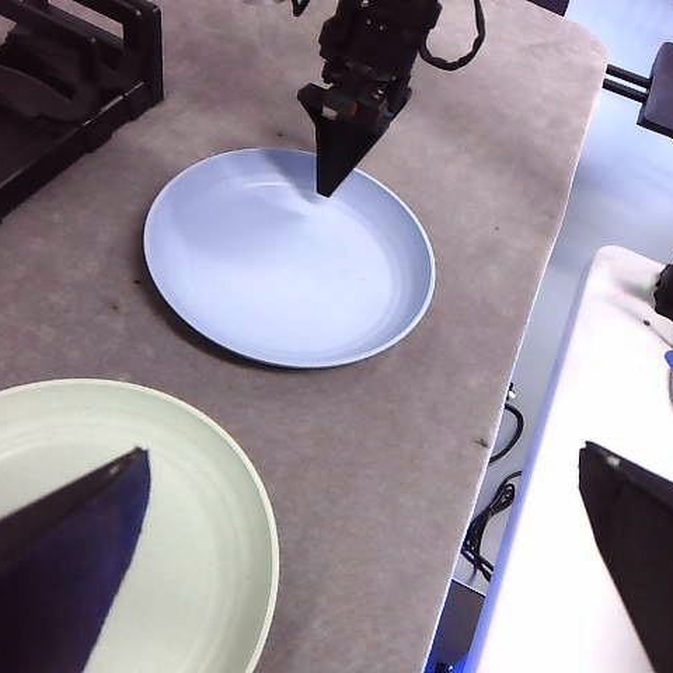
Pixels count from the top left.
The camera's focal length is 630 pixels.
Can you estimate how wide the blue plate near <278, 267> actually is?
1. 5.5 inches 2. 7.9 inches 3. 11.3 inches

2. 7.9 inches

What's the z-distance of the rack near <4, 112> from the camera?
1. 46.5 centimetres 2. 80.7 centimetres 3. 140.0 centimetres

1. 46.5 centimetres

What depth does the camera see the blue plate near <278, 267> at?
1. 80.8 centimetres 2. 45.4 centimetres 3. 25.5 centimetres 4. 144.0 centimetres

2. 45.4 centimetres

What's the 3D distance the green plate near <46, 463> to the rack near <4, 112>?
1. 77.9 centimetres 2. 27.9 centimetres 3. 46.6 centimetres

2. 27.9 centimetres

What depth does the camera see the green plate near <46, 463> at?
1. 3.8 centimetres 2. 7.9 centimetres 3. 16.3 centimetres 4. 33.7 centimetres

4. 33.7 centimetres

